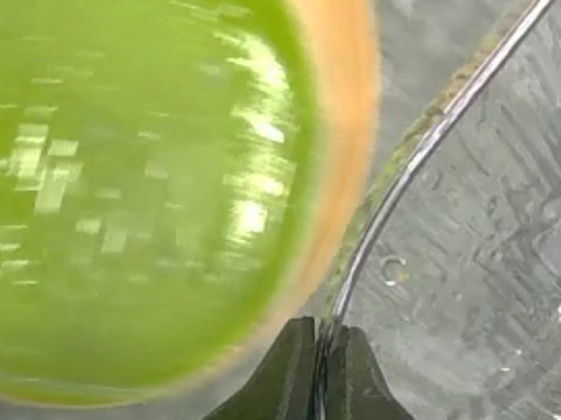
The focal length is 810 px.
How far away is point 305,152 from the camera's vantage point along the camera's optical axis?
27.2 centimetres

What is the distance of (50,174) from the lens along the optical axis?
0.223 metres

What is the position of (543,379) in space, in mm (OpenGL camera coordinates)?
(64, -42, -192)

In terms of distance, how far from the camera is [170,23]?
0.243 metres

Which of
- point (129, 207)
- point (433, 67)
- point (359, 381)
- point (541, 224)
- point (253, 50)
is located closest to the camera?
point (359, 381)

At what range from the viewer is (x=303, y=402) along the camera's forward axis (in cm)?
10.2

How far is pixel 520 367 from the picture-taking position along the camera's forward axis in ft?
0.619

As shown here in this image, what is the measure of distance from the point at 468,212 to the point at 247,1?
0.122 meters

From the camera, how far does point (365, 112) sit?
30.3 centimetres

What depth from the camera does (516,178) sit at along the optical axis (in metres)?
0.169

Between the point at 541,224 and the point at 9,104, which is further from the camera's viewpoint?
the point at 9,104

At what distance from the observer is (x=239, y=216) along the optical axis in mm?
259

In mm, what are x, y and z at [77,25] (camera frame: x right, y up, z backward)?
(-54, 49, -226)

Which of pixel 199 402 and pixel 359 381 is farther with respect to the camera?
pixel 199 402

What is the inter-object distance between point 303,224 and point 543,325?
0.343 ft

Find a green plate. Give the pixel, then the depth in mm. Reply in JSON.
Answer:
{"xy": [58, 116], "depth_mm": 224}

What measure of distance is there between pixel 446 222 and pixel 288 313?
129mm
